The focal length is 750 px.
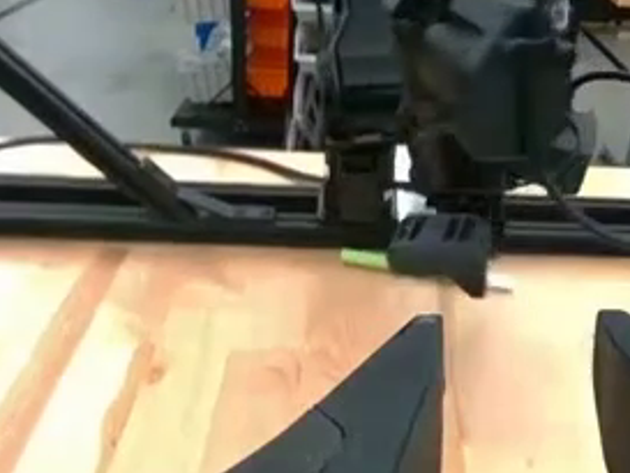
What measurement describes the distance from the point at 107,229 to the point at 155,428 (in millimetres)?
218

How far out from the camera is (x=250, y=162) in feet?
2.402

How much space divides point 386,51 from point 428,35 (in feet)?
0.531

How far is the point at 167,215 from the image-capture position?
1.987ft

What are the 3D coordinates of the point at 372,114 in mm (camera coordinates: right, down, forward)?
(43, -88, 537)

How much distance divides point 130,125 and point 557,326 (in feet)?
7.974

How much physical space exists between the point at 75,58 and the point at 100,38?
31.6cm

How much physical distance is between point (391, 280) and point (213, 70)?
7.827 feet

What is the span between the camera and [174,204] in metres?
0.600

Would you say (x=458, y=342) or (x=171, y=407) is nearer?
(x=171, y=407)

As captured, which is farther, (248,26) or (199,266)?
(248,26)

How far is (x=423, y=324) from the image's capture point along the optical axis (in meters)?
0.101

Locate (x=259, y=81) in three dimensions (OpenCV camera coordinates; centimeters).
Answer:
(-18.3, -54.1, 266.9)

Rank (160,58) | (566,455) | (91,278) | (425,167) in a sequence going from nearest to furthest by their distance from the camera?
(566,455) → (425,167) → (91,278) → (160,58)

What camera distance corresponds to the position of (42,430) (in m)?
0.439

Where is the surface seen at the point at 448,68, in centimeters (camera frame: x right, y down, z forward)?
(6.3, -8.0, 34.7)

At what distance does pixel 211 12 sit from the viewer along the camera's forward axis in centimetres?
266.6

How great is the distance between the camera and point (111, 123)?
2.776m

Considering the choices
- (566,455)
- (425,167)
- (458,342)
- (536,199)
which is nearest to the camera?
(566,455)

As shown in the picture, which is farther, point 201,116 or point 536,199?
point 201,116

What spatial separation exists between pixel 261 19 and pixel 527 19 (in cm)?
230.8

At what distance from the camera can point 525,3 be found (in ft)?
1.095

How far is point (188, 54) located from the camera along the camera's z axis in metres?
2.893
